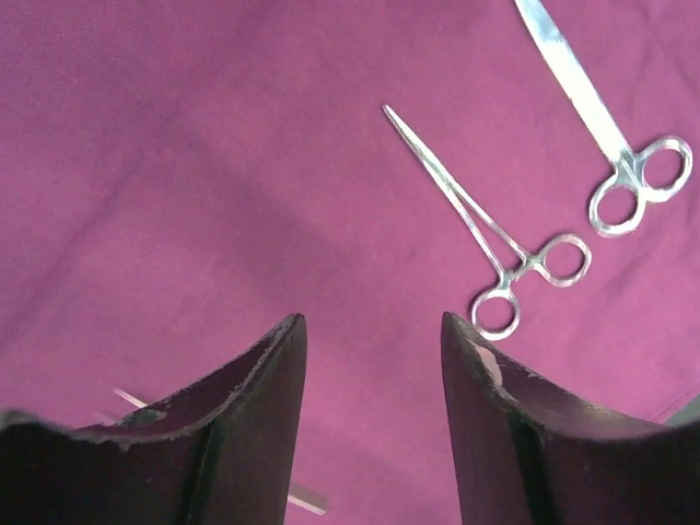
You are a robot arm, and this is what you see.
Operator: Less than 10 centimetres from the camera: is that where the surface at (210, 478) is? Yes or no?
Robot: yes
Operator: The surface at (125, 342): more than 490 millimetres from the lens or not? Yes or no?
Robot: no
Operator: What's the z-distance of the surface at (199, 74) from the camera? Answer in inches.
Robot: 7 inches
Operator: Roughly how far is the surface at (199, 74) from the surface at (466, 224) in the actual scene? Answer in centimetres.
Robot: 12 centimetres
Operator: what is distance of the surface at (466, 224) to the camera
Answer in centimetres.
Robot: 21 centimetres
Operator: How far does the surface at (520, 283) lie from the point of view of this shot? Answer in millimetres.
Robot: 226 millimetres
